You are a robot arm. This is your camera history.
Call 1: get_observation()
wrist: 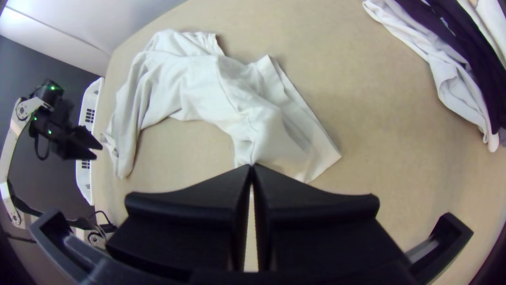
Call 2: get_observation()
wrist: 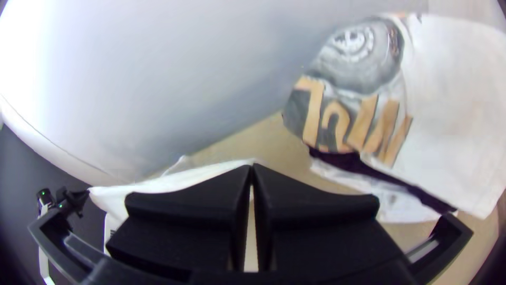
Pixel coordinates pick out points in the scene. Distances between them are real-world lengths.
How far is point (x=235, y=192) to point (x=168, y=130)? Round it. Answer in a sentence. In the real scene, point (x=235, y=192) and point (x=168, y=130) are separated by 26 in, point to point.
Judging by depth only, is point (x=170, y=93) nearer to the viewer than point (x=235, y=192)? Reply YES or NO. NO
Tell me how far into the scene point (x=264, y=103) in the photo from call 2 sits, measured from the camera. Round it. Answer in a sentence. Point (x=264, y=103) in the photo from call 2 lies at roughly 23 in from the camera.
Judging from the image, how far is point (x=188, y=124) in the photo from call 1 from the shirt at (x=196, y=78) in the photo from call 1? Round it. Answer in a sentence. distance from point (x=188, y=124) in the photo from call 1 to the shirt at (x=196, y=78) in the photo from call 1 is roughly 3 in
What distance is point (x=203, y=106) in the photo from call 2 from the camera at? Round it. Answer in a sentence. The estimated depth of point (x=203, y=106) in the photo from call 2 from the camera is 22 in.
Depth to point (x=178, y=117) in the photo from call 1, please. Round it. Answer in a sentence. The camera is separated from point (x=178, y=117) in the photo from call 1 by 12 in.
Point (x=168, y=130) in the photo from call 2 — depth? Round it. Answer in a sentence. The range from the camera to point (x=168, y=130) in the photo from call 2 is 25 in.
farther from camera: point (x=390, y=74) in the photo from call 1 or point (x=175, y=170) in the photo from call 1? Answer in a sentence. Of point (x=390, y=74) in the photo from call 1 and point (x=175, y=170) in the photo from call 1, the more distant from the viewpoint is point (x=175, y=170) in the photo from call 1.
